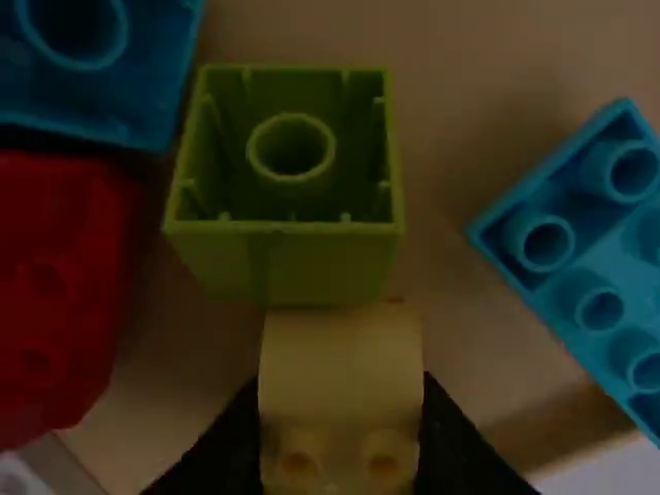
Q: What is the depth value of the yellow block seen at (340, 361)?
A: roughly 74 millimetres
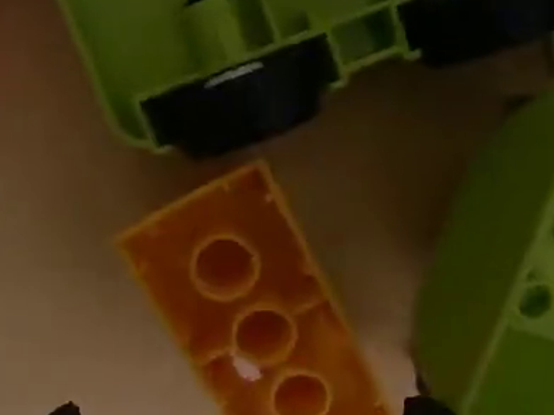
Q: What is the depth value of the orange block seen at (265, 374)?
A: roughly 114 millimetres
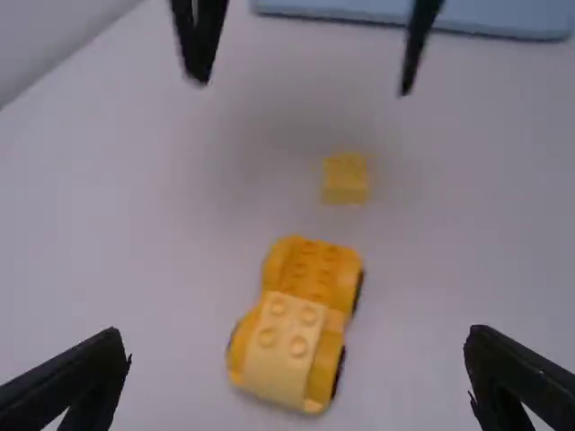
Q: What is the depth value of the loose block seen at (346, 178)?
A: roughly 258 millimetres
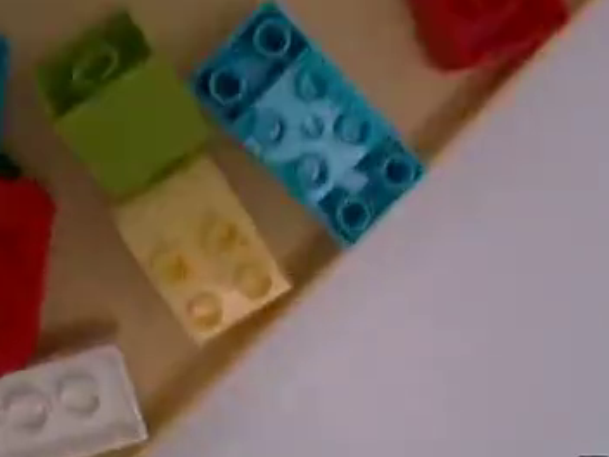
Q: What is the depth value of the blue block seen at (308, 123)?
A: roughly 180 millimetres
